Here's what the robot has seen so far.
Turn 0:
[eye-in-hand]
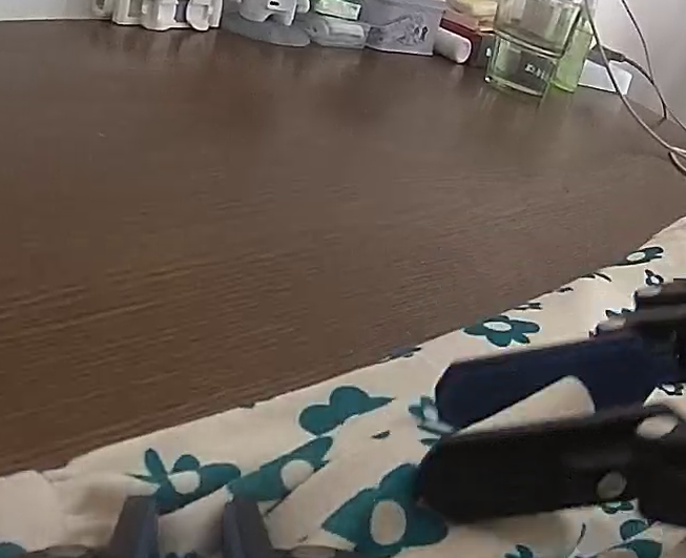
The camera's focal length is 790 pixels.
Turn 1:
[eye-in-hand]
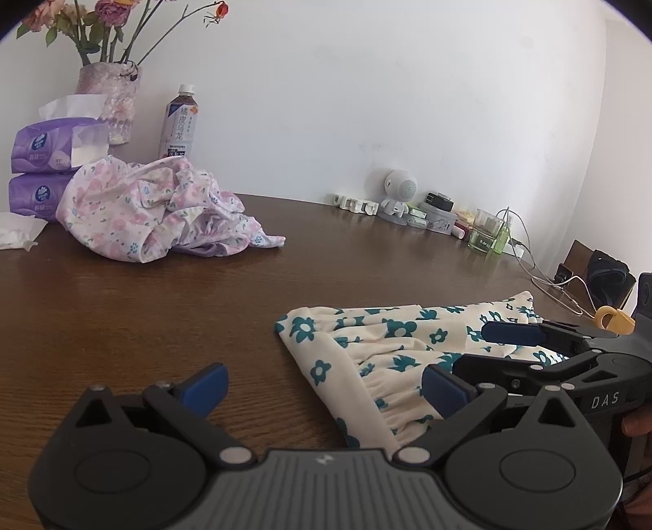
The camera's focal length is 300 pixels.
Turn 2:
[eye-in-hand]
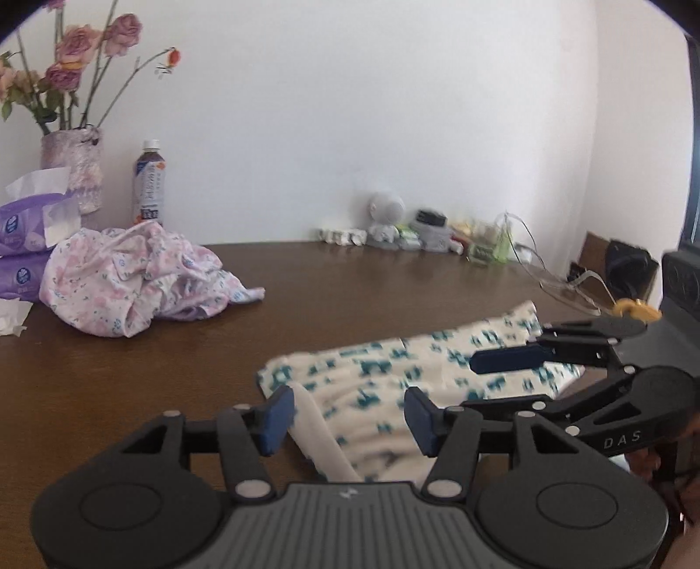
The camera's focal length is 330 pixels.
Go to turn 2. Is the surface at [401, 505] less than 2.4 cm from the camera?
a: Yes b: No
b
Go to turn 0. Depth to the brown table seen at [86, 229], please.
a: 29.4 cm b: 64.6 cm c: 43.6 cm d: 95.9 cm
a
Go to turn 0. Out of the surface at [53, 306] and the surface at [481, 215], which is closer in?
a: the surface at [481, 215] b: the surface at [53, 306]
b
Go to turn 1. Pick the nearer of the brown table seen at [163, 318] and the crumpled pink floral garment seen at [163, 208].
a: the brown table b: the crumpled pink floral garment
a
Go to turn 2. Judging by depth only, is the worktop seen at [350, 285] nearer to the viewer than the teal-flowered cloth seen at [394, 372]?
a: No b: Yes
a
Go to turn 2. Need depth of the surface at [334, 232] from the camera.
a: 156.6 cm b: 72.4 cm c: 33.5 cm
b
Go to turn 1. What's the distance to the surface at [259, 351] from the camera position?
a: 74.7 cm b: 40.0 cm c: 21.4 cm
c
